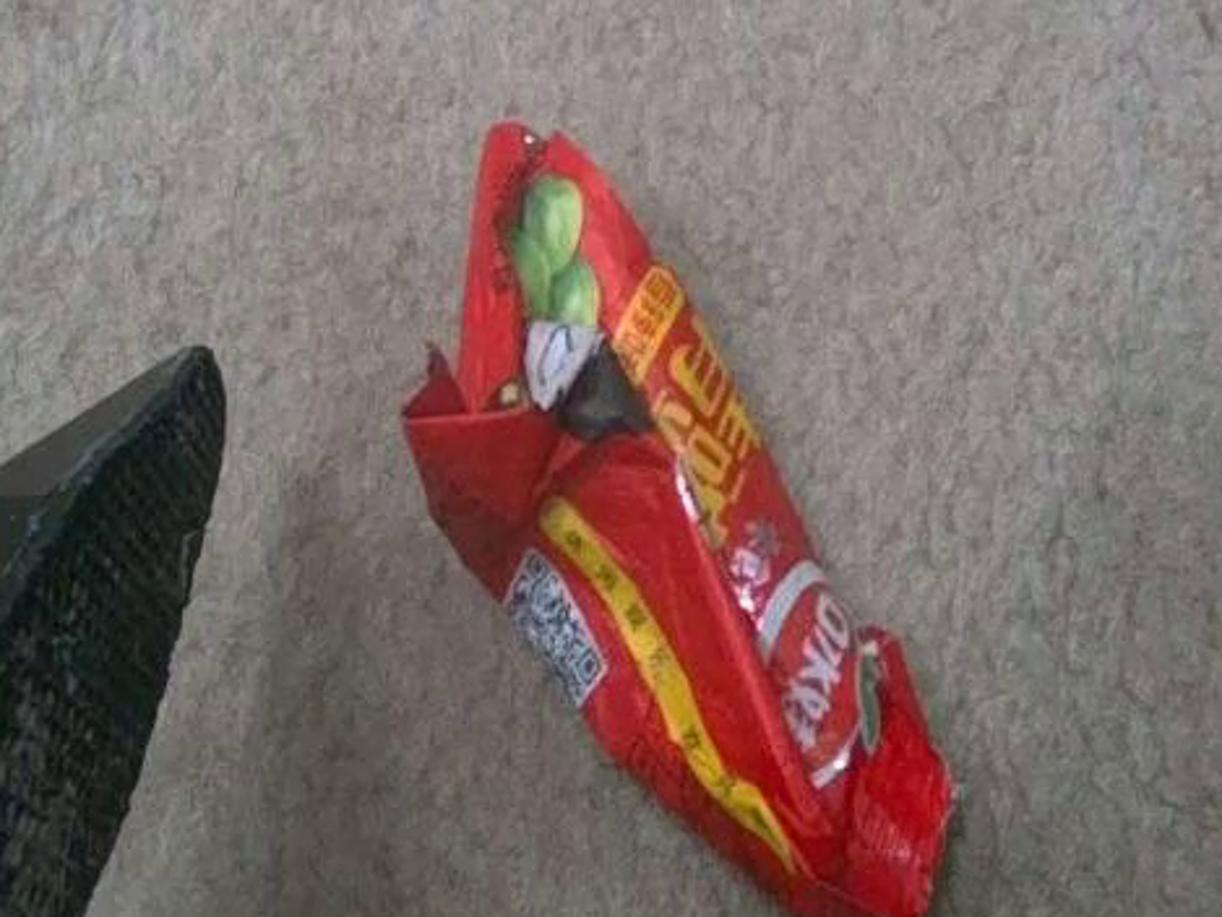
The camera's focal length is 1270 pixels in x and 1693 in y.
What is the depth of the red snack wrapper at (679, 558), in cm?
12.8
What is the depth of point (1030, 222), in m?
0.167
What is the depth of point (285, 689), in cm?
14.3
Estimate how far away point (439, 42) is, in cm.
17.1
